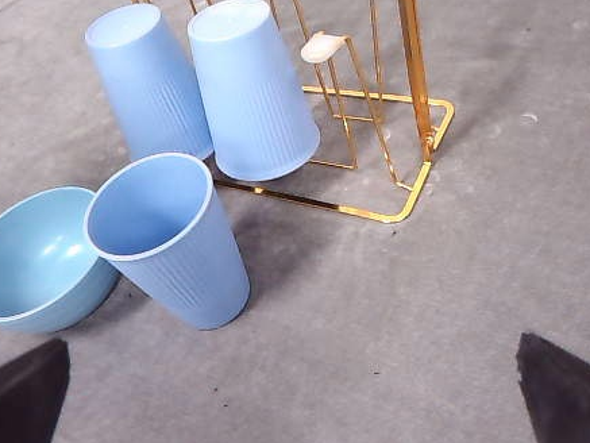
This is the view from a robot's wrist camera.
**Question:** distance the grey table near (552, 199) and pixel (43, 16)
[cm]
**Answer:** 71.0 cm

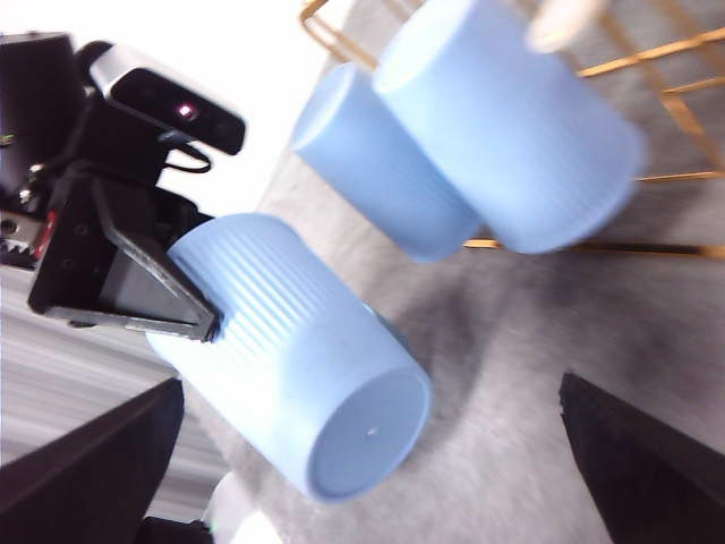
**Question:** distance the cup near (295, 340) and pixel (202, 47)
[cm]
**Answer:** 74.4 cm

